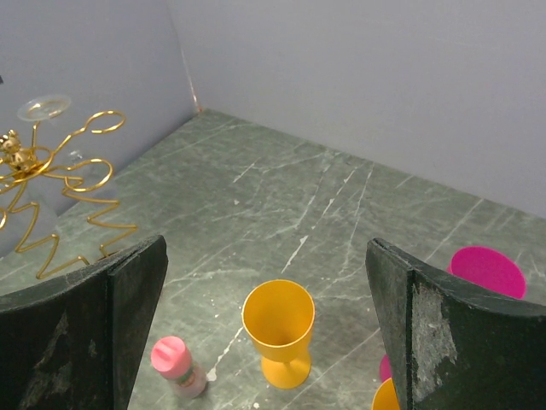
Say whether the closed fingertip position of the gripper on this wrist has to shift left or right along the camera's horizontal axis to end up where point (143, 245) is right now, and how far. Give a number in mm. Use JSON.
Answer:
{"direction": "left", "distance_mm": 48}

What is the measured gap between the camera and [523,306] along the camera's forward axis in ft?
0.24

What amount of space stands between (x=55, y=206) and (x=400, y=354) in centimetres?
85.5

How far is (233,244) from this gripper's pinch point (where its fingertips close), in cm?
52.2

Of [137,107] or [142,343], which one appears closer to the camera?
[142,343]

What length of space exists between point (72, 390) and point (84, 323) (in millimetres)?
15

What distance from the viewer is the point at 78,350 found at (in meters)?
0.08

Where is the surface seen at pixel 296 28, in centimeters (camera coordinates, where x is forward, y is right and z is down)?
(69.2, 3.5, -36.1)

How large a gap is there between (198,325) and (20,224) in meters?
0.47

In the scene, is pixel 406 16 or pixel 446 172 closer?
pixel 406 16

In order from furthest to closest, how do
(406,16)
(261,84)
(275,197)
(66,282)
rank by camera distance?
(261,84)
(275,197)
(406,16)
(66,282)

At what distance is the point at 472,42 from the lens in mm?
535

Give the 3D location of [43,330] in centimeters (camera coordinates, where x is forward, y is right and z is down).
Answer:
(6.7, -4.8, 2.6)

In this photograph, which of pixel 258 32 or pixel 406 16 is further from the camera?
pixel 258 32

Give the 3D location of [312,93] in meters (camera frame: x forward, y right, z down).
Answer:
(0.777, 0.077, -0.252)

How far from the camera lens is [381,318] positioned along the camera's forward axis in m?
0.13

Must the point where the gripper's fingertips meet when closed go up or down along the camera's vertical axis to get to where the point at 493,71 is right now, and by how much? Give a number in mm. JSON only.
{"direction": "up", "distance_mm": 232}

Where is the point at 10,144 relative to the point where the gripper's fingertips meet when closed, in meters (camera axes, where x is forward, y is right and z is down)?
(0.218, -0.295, -0.081)

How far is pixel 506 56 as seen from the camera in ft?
1.71

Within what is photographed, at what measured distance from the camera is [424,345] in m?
0.09

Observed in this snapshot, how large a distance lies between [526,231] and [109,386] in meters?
0.76

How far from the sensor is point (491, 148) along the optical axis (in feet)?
2.07

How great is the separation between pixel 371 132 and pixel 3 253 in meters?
0.83

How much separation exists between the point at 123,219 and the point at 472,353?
2.473 ft

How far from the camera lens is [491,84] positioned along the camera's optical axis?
0.56 meters

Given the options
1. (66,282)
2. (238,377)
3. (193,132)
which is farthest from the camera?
(193,132)

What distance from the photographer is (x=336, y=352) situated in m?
0.51
